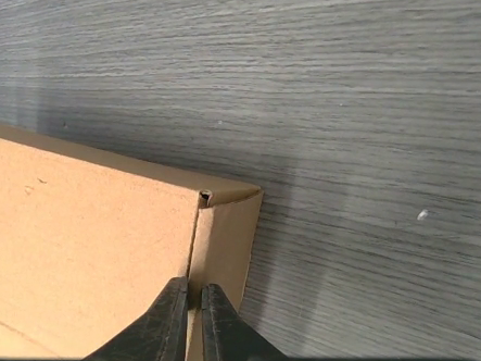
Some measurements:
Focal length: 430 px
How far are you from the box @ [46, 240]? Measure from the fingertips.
7.5 cm

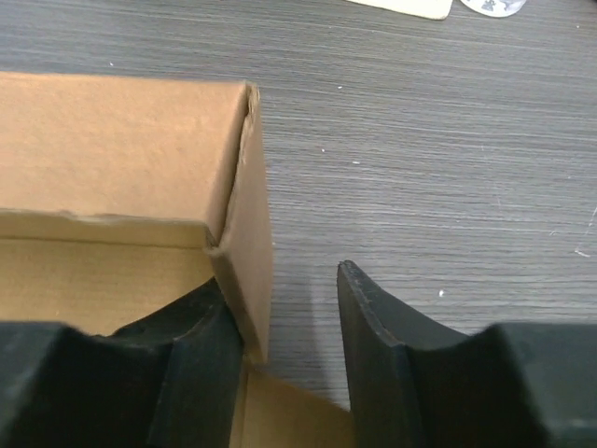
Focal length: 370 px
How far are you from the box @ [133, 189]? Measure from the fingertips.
8.0 cm

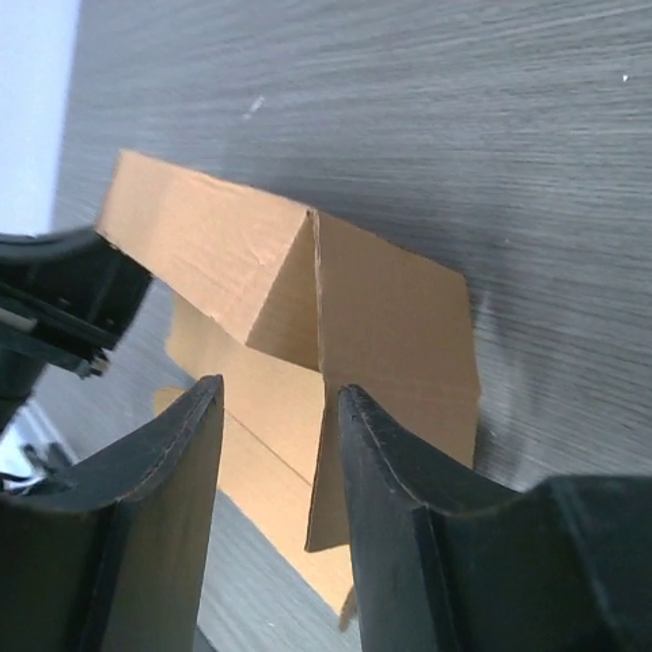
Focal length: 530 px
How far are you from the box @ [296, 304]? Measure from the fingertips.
3.6 cm

